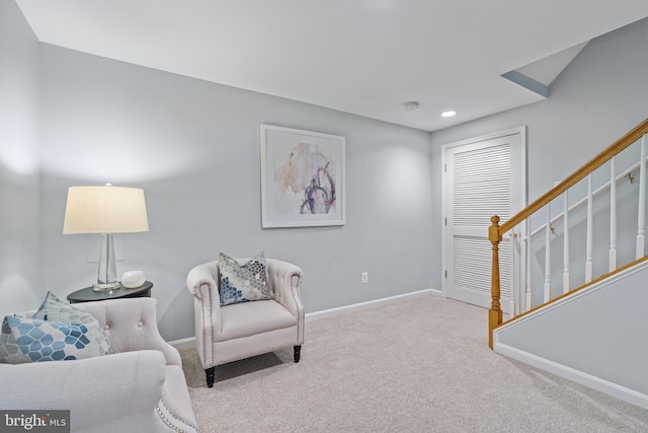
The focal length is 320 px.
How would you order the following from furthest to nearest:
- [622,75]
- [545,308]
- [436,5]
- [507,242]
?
[507,242] → [622,75] → [545,308] → [436,5]

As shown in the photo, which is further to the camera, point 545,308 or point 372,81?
point 372,81

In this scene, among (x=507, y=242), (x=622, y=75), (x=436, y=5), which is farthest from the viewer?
(x=507, y=242)

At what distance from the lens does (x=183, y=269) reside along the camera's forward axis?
2.72 metres

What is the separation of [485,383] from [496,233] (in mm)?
1161

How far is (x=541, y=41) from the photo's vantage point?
7.14 feet

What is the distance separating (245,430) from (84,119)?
240cm

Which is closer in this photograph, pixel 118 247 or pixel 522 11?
pixel 522 11

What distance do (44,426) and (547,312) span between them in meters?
2.76

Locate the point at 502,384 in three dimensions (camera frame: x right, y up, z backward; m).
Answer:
(1.20, -1.12, -2.12)

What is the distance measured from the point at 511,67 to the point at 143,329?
317cm

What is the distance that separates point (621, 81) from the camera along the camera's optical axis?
9.03 feet

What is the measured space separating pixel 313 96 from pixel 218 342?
2.40 metres

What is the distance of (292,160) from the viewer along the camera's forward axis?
10.7ft

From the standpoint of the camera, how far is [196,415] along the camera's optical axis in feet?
6.03

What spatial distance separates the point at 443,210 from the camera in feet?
14.2

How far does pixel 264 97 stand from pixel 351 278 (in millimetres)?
2197

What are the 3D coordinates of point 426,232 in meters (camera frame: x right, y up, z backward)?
(1.45, -0.23, -4.48)

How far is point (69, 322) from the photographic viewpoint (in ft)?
4.23

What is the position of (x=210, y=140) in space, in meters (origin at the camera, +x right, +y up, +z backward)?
(-1.02, 0.68, -2.85)

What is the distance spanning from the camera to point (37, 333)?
1.08 m

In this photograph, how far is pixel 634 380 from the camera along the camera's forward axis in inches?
74.7

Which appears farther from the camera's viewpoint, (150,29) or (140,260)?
(140,260)
